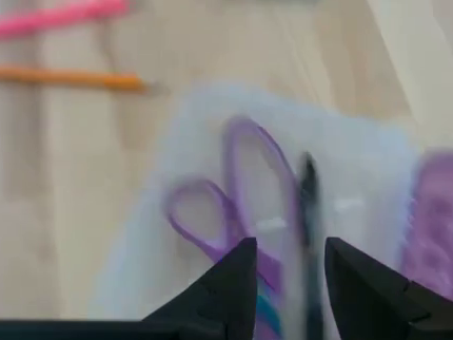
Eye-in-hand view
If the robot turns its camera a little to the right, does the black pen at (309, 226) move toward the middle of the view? Yes.
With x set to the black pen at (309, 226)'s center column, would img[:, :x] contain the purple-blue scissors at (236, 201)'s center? Yes.
